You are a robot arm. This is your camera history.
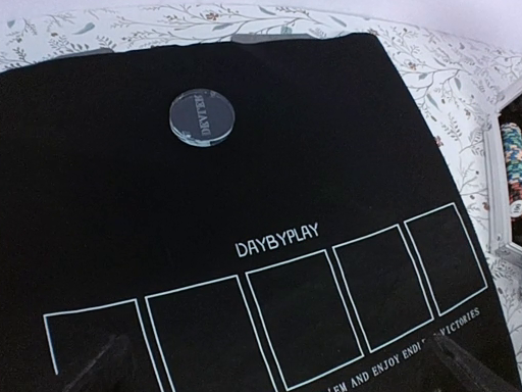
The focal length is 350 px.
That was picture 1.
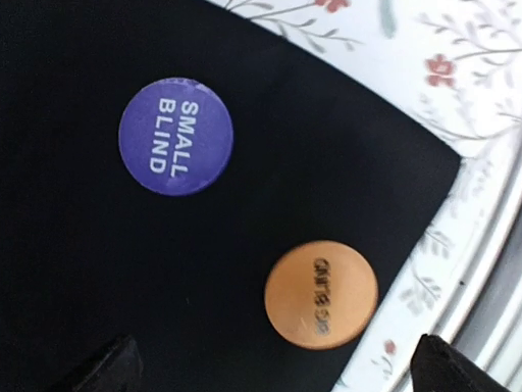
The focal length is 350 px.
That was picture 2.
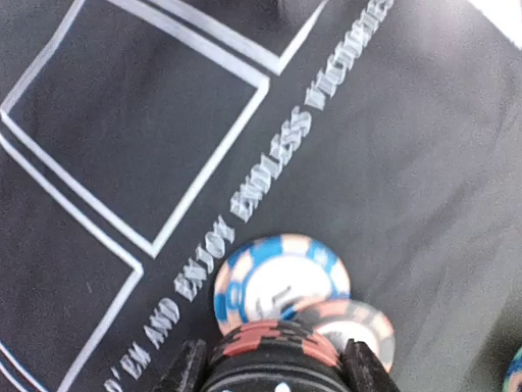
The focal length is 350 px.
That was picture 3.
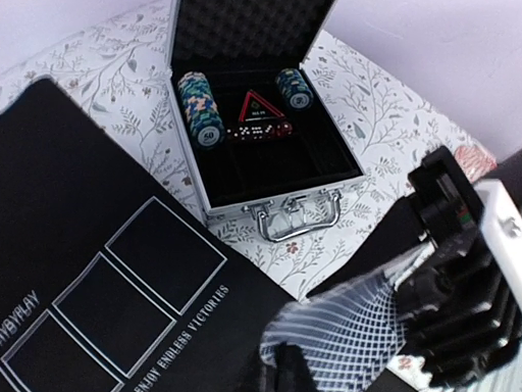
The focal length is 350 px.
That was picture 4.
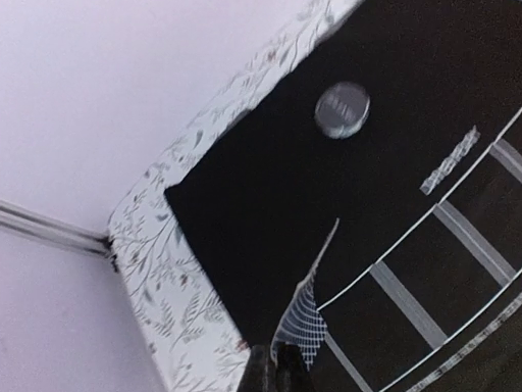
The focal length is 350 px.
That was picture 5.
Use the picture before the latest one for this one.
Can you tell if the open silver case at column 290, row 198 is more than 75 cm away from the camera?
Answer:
no
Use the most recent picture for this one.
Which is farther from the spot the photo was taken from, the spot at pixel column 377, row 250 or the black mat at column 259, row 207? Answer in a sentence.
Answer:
As for the spot at pixel column 377, row 250 and the black mat at column 259, row 207, the farther away is the black mat at column 259, row 207.
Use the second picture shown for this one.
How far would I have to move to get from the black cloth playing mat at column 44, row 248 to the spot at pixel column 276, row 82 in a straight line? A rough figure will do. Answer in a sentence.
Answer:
The direct distance between the black cloth playing mat at column 44, row 248 and the spot at pixel column 276, row 82 works out to 12 cm.
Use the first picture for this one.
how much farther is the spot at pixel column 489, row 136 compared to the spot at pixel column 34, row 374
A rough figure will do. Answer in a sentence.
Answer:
The difference in camera distance, the spot at pixel column 489, row 136 minus the spot at pixel column 34, row 374, is 21 cm.
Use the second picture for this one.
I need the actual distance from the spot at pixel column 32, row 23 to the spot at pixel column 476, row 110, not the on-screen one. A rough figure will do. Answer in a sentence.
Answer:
In the real scene, the spot at pixel column 32, row 23 and the spot at pixel column 476, row 110 are separated by 22 cm, point to point.
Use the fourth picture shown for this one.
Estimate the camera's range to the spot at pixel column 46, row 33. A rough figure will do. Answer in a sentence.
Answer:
From the lens, the spot at pixel column 46, row 33 is about 41 cm away.
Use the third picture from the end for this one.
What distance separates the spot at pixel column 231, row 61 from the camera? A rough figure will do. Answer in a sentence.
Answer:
The distance from the camera to the spot at pixel column 231, row 61 is 12 cm.
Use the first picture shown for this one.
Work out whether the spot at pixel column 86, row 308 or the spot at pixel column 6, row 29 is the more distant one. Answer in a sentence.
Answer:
Looking at the spot at pixel column 86, row 308 and the spot at pixel column 6, row 29, the one further back is the spot at pixel column 6, row 29.
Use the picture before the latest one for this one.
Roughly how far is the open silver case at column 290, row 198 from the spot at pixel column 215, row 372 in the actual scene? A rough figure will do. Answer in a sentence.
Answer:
The Euclidean distance from the open silver case at column 290, row 198 to the spot at pixel column 215, row 372 measures 20 cm.
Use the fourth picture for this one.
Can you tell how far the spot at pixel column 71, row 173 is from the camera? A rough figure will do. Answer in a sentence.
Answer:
The distance from the camera to the spot at pixel column 71, row 173 is 34 cm.
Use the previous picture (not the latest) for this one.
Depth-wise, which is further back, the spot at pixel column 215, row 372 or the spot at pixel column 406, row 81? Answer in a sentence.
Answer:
Of the spot at pixel column 215, row 372 and the spot at pixel column 406, row 81, the one farther from the camera is the spot at pixel column 406, row 81.
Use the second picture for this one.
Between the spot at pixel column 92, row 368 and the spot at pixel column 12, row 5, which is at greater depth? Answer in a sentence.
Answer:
Ranking the spot at pixel column 92, row 368 and the spot at pixel column 12, row 5 by depth, the farther comes out as the spot at pixel column 12, row 5.
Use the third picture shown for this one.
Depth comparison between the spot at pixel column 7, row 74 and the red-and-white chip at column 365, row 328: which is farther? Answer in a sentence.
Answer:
Ranking the spot at pixel column 7, row 74 and the red-and-white chip at column 365, row 328 by depth, the farther comes out as the spot at pixel column 7, row 74.
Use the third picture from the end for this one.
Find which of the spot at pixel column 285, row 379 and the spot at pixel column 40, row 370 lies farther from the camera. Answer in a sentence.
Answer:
Checking the spot at pixel column 285, row 379 against the spot at pixel column 40, row 370, the farther from the camera turns out to be the spot at pixel column 40, row 370.
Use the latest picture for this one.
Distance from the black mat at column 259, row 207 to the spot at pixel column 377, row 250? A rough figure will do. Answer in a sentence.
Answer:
The estimated distance from the black mat at column 259, row 207 to the spot at pixel column 377, row 250 is 14 cm.
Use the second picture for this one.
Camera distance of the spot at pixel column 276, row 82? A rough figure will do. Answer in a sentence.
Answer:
The spot at pixel column 276, row 82 lies at roughly 13 cm from the camera.
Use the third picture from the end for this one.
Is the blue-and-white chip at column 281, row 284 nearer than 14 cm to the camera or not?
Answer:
yes
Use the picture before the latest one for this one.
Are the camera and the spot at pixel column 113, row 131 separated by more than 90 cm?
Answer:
no
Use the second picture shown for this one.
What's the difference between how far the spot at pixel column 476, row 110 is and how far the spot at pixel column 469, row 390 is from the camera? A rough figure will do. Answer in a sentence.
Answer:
Relative to the spot at pixel column 469, row 390, the spot at pixel column 476, row 110 is further back by 9 cm.
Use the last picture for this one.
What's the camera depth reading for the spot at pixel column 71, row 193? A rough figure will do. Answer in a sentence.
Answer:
The photo places the spot at pixel column 71, row 193 at a depth of 48 cm.
